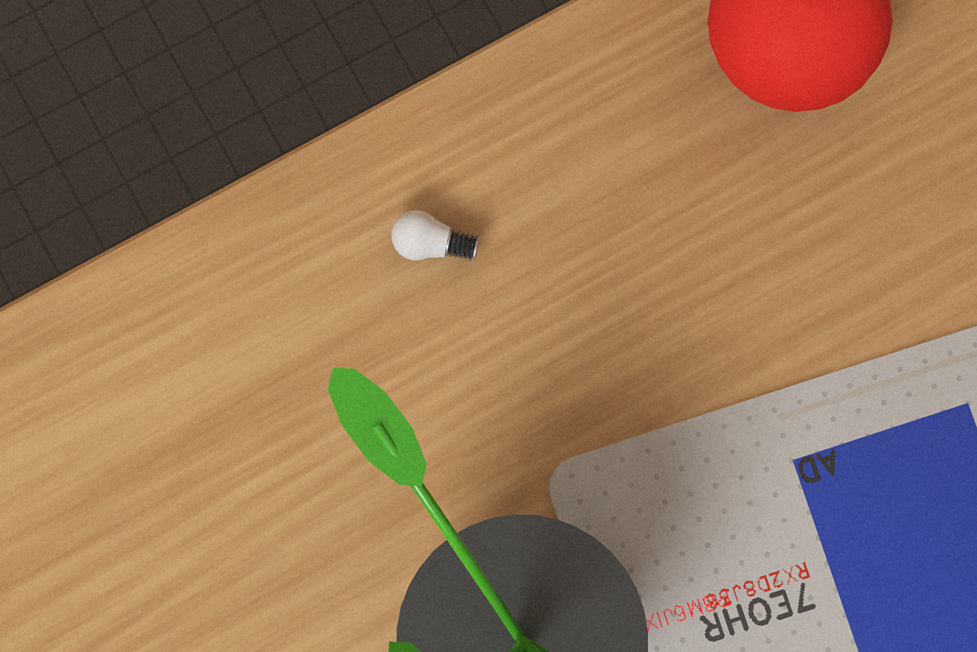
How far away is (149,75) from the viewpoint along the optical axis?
5.369 feet

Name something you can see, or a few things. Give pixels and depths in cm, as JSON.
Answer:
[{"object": "bulb", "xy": [430, 238], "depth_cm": 78.0}]

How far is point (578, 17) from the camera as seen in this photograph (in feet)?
2.658

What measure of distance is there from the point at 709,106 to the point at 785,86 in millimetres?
54

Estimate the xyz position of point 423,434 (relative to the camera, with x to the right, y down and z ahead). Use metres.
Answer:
(-0.026, 0.043, 0.787)

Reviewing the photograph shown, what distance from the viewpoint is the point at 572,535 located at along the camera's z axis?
70.1cm

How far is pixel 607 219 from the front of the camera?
2.621ft

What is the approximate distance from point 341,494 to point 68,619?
11.7 centimetres

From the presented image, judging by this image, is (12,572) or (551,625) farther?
(12,572)

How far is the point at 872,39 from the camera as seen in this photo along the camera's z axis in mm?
753

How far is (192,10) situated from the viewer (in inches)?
64.74

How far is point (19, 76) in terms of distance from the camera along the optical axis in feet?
5.368

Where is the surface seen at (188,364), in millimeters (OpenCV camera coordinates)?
(-119, 15, 790)

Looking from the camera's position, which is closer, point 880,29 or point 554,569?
point 554,569

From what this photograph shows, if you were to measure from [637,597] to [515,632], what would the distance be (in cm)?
4.8

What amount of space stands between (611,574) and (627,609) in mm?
13

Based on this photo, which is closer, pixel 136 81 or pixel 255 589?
pixel 255 589

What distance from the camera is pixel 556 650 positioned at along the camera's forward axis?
0.695 meters
